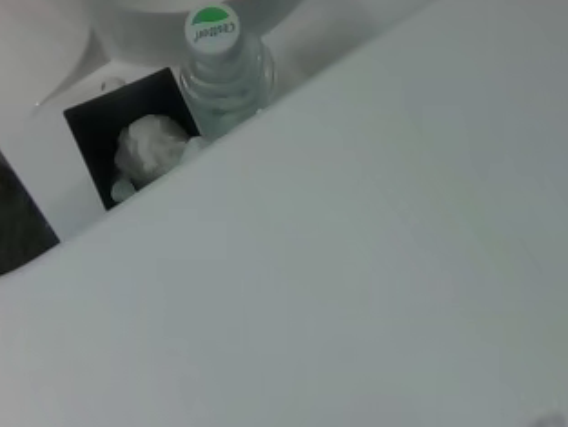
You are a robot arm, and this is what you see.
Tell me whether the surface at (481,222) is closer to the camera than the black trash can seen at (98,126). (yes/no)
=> Yes.
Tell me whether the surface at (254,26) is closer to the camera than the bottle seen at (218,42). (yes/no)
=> No.
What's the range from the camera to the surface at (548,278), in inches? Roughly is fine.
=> 10 in.
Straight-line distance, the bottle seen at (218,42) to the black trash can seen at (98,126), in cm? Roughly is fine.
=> 11 cm.
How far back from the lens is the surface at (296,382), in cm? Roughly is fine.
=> 24 cm.
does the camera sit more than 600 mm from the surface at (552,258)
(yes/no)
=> No.
